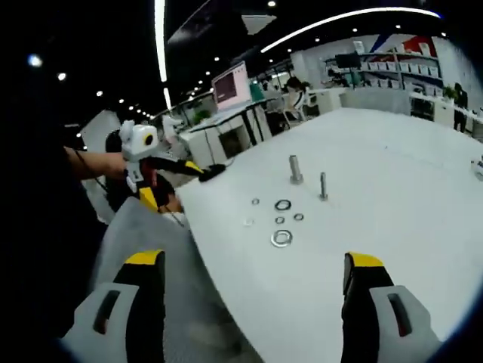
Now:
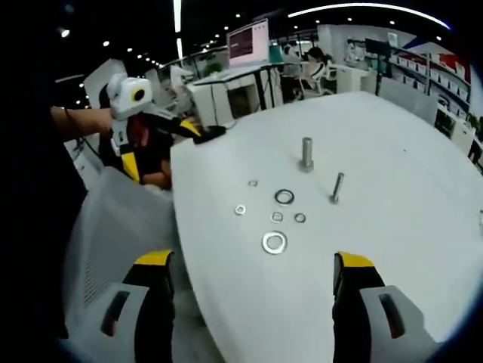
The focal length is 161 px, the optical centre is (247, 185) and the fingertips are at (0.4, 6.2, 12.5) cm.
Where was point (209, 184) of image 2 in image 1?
[217, 209]
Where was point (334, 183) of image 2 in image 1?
[320, 182]
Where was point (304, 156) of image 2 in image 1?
[293, 172]
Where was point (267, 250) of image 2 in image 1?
[275, 244]
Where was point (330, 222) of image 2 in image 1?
[325, 216]
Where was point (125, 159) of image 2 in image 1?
[143, 192]
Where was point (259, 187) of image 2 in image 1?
[260, 203]
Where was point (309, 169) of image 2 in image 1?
[299, 181]
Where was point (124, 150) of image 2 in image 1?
[141, 185]
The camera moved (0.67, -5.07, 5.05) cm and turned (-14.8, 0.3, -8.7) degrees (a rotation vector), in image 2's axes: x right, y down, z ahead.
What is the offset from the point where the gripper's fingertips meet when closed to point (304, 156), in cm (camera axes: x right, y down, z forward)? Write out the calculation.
In image 1: (293, 172)
Lens distortion: small
Without the rotation = (293, 172) rotated by (14.8, -0.3, 8.7) degrees = (299, 136)
Shift in y = 136 - 156 = -20 px
Pixels from centre = 136 - 185 = -49 px
Depth = (focal length * move down - pixels from centre * move ahead) / shift = (161 * (-5.07) - (-49) * 5.05) / (-20) = (-816.27 - (-247.45)) / (-20) = -568.82 / (-20) = 28.4 cm
Right of the camera ~ 10.7 cm
Down from the camera ~ -5.3 cm
From the fingertips = (right, down, depth) - fingertips = (10.7, -5.3, 28.4) - (0.4, 6.2, 12.5) = (10.3, -11.5, 15.9) cm
Is that point where the fingertips would close? no
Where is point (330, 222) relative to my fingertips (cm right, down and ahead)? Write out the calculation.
In image 1: (325, 216)
Lens distortion: large, but it has little effect on this depth
Without the rotation = (325, 216) rotated by (14.8, -0.3, 8.7) degrees = (320, 185)
Shift in y = 185 - 222 = -37 px
Pixels from centre = 185 - 185 = 0 px
Depth = (focal length * move down - pixels from centre * move ahead) / shift = (161 * (-5.07) - 0 * 5.05) / (-37) = (-816.27 - 0) / (-37) = -816.27 / (-37) = 22.1 cm
Right of the camera ~ 12.9 cm
Down from the camera ~ 5.8 cm
From the fingertips = (right, down, depth) - fingertips = (12.9, 5.8, 22.1) - (0.4, 6.2, 12.5) = (12.5, -0.4, 9.6) cm
Is that point where the fingertips would close? no
